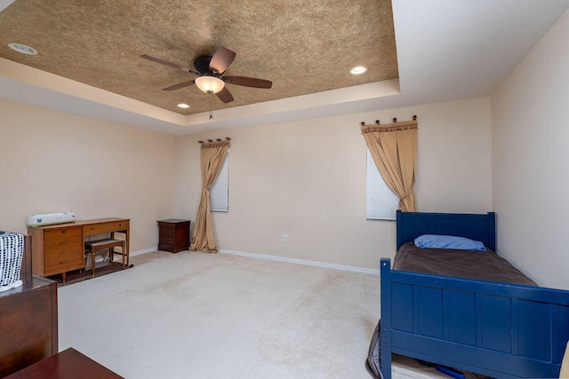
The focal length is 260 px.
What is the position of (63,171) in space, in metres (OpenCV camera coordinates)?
(-3.34, -0.27, 3.94)

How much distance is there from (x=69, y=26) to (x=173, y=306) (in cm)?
276

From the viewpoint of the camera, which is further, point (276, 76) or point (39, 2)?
point (276, 76)

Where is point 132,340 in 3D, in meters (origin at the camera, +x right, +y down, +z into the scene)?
(-1.25, 1.25, 2.16)

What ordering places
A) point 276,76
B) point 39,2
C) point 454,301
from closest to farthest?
point 454,301
point 39,2
point 276,76

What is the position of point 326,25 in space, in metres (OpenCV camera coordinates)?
(0.35, -1.38, 2.19)

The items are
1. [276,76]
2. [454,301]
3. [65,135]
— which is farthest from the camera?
[65,135]

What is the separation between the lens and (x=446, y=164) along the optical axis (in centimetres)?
350

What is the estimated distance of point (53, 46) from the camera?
250cm

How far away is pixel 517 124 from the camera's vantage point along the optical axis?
2.48 m

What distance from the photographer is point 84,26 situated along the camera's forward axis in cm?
220

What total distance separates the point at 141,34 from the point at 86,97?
1.70 m

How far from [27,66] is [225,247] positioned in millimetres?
3782

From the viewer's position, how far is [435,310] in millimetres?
1574

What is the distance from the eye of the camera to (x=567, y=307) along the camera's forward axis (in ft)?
4.31

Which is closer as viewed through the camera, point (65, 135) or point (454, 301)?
point (454, 301)

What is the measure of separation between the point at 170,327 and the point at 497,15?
11.5ft

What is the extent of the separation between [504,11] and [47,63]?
4.15 meters

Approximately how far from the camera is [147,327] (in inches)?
92.4

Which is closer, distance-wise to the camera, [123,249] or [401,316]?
[401,316]

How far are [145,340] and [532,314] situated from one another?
2644 mm

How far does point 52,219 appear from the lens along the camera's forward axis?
356 cm

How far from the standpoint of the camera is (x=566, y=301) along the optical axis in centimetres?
131
